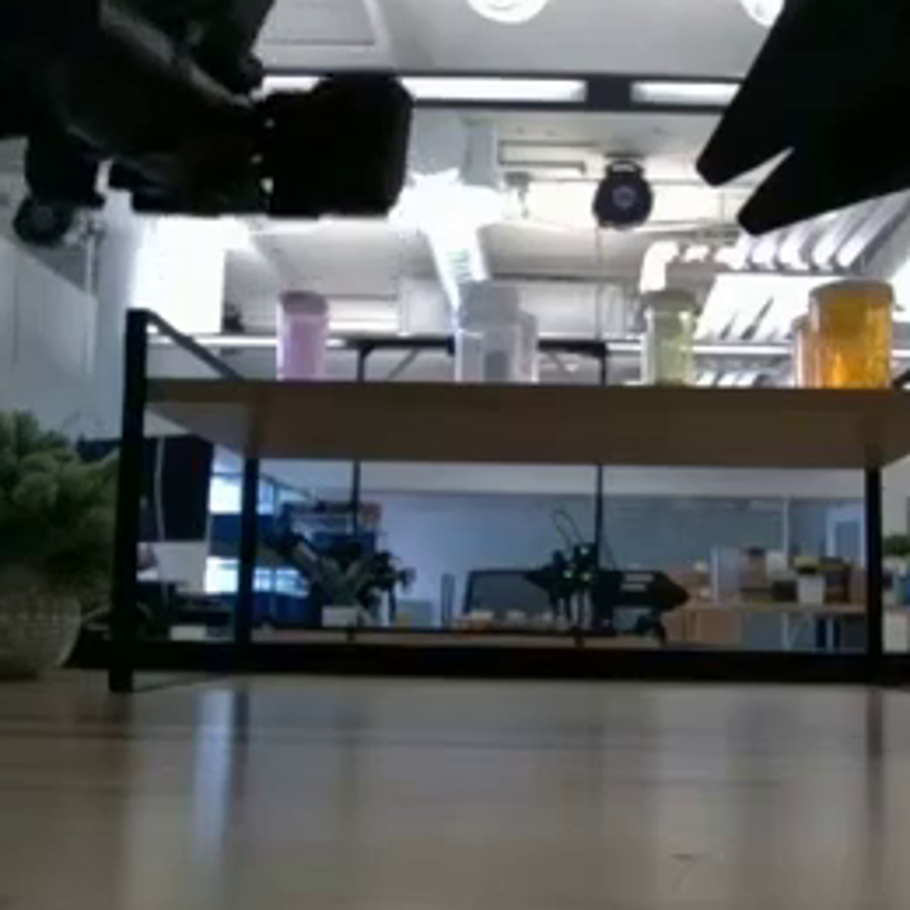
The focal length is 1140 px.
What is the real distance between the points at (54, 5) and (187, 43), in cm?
7.0
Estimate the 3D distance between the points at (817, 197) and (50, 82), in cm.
27.3
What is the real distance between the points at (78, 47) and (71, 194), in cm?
14.9
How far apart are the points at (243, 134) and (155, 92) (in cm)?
6.1
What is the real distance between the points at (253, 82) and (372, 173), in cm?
7.1
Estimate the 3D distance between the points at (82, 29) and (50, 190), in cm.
15.5
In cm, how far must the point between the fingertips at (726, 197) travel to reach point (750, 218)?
2.0
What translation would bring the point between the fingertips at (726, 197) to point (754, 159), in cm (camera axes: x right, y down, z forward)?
0.5, -0.4, -3.0
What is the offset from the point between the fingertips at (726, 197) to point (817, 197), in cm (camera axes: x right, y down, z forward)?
3.5, -0.2, 0.8
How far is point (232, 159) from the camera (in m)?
0.502
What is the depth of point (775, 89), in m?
0.374
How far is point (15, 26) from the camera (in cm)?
39.5
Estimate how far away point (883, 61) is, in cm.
34.8
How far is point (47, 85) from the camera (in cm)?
39.3
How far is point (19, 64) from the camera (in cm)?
38.6
